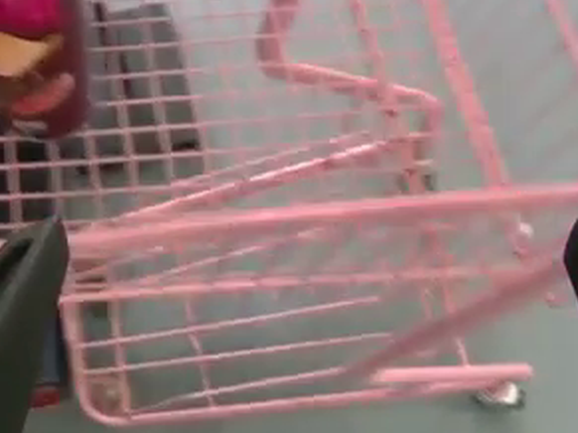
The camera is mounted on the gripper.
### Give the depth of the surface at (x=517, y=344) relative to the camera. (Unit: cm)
104.3 centimeters from the camera.

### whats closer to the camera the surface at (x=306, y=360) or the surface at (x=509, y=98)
The surface at (x=306, y=360) is closer.

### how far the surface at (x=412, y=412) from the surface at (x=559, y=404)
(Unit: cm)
That's roughly 23.3 centimeters.

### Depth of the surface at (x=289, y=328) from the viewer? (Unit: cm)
I'd estimate 100.6 centimeters.

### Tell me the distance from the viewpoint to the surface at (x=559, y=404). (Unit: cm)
Estimated at 101.7 centimeters.

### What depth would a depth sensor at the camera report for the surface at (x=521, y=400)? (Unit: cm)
Maybe 101.1 centimeters.

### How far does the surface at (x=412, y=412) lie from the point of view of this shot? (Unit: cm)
Its depth is about 99.5 centimeters.

